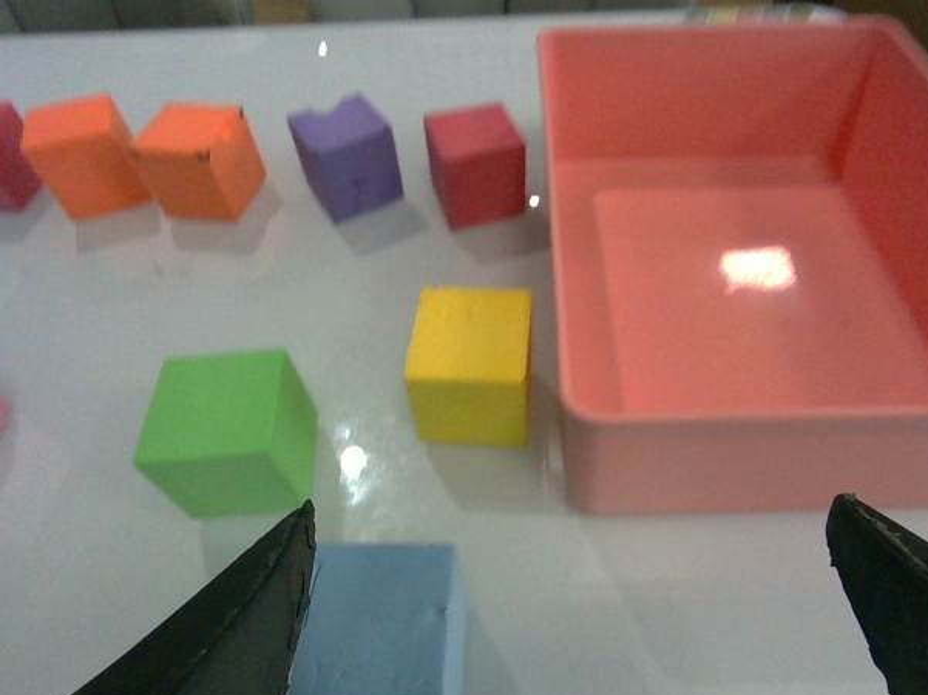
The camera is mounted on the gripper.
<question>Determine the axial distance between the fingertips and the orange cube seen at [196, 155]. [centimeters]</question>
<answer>37</answer>
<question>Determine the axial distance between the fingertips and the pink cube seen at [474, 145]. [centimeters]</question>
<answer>36</answer>
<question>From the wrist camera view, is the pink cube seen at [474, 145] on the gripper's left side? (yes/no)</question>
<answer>Yes</answer>
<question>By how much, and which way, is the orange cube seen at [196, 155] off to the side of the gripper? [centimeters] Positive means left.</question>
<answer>22</answer>
